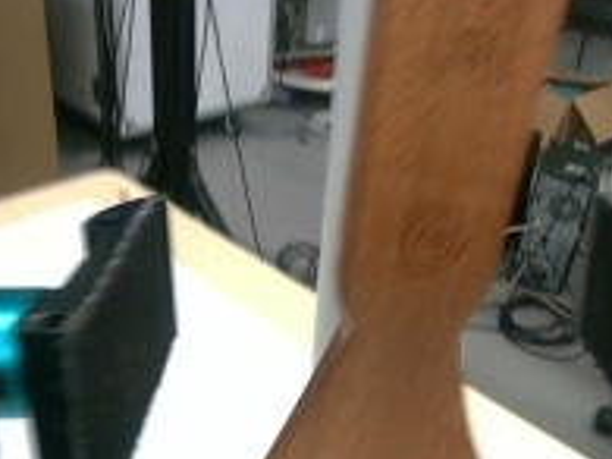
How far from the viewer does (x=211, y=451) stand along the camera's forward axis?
0.500 meters

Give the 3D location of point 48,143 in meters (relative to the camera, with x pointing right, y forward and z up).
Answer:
(-0.831, 2.198, 0.280)

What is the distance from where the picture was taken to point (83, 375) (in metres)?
0.072

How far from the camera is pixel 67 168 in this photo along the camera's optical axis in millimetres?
2385

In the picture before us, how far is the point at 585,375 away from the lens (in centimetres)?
169.2

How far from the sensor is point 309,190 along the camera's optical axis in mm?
2403

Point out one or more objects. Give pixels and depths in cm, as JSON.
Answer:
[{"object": "spatula", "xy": [428, 234], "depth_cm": 9.3}]

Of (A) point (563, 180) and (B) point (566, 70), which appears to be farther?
(B) point (566, 70)

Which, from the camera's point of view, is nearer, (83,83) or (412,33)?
(412,33)

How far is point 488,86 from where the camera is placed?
8.6cm

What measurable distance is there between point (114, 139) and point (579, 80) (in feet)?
6.932

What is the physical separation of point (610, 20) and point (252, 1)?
156.1cm

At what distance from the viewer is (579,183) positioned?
1.789m

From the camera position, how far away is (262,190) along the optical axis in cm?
237.9

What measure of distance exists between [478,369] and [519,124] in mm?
1694

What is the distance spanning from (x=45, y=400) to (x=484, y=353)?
177.6cm

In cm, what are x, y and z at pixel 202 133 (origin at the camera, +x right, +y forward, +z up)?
(-42.4, 279.7, 39.4)

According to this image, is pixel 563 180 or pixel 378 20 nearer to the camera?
pixel 378 20
